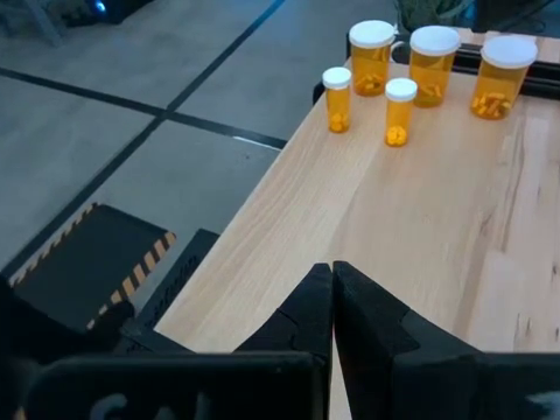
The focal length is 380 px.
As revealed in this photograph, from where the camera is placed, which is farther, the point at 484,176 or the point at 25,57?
the point at 25,57

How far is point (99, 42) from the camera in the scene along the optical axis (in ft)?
9.299

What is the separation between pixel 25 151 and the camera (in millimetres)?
2132

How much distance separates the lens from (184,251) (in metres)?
1.389

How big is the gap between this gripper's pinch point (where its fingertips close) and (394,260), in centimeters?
19.6

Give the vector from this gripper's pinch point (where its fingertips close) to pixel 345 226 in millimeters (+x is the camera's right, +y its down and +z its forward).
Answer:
(41, -6, 207)

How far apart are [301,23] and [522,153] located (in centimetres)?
240.3

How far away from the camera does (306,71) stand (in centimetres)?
223.3

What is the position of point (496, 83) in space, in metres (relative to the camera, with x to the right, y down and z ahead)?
(0.199, -0.116, 0.339)

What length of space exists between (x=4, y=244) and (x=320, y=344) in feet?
6.820

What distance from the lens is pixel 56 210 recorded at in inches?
70.97

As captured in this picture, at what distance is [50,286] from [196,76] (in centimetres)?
145.7

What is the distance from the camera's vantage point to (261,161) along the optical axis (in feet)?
5.888

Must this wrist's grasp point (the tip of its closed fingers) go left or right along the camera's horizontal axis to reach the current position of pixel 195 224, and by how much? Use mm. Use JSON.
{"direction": "left", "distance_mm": 370}

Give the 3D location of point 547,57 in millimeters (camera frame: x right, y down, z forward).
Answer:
(481, -273, 656)

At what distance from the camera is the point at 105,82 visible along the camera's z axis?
2465 mm

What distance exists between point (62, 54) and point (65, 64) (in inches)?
7.14

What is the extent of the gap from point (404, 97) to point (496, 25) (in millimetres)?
109

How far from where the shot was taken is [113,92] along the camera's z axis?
237.1cm

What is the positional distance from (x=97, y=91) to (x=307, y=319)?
8.900 ft

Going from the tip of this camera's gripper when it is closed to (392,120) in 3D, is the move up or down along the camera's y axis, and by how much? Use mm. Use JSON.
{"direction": "up", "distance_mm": 104}

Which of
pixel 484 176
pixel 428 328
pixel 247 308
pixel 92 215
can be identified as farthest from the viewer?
pixel 92 215

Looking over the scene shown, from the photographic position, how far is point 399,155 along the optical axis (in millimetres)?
358

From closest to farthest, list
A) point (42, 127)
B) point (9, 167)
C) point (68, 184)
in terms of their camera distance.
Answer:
1. point (68, 184)
2. point (9, 167)
3. point (42, 127)

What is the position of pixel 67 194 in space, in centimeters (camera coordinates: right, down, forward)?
(-103.0, -7.5, 186.1)

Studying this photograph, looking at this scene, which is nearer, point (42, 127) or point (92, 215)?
point (92, 215)
